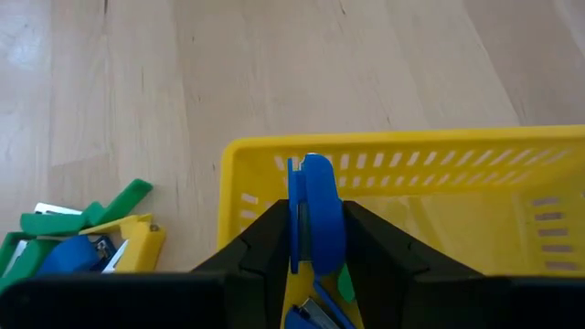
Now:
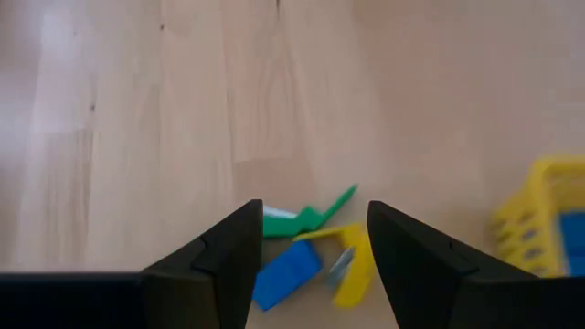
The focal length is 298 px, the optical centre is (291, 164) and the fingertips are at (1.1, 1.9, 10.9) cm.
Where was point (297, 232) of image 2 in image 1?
[79, 228]
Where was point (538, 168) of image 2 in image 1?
[230, 149]
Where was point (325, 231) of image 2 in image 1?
[106, 225]
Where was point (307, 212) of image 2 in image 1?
[92, 208]
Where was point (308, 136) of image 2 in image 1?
[118, 137]
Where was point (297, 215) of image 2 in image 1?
[83, 211]
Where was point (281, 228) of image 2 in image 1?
[66, 225]
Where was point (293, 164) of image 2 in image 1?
[102, 164]
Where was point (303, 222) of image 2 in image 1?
[85, 218]
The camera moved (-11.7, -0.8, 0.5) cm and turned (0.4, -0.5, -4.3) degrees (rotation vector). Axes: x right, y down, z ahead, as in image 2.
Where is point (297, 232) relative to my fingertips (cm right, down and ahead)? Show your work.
In image 1: (79, 228)
Lens distortion: small
Corrected for the turn = (79, 228) rotated by (-0.4, 0.5, 4.3) degrees = (78, 214)
Shift in x = 78 - 297 = -219 px
Pixels from centre = 78 - 291 = -213 px
Depth = (focal length * move right - pixels from centre * move ahead) / shift = (298 * (-11.7) - (-213) * 0.5) / (-219) = (-3486.6 - (-106.5)) / (-219) = -3380.1 / (-219) = 15.4 cm
Right of the camera = (x - centre x) * depth / focal length = (297 - 291) * 15.4 / 298 = 0.3 cm
Down from the camera = (y - centre y) * depth / focal length = (232 - 164) * 15.4 / 298 = 3.5 cm
Offset = (right, down, depth) - fingertips = (0.3, 3.5, 15.4) - (1.1, 1.9, 10.9) = (-0.8, 1.6, 4.5) cm
Would closing now pinch that exact spot? no
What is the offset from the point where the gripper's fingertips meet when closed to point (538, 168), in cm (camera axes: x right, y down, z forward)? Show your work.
In image 1: (230, 149)
Lens distortion: small
Corrected for the turn = (230, 149) rotated by (-0.4, 0.5, 4.3) degrees = (234, 147)
Shift in x = 234 - 538 = -304 px
Pixels from centre = 234 - 291 = -57 px
Depth = (focal length * move right - pixels from centre * move ahead) / shift = (298 * (-11.7) - (-57) * 0.5) / (-304) = (-3486.6 - (-28.5)) / (-304) = -3458.1 / (-304) = 11.4 cm
Right of the camera ~ 9.6 cm
Down from the camera ~ 0.1 cm
Offset = (right, down, depth) - fingertips = (9.6, 0.1, 11.4) - (1.1, 1.9, 10.9) = (8.5, -1.8, 0.5) cm
Would closing now pinch that exact spot? no
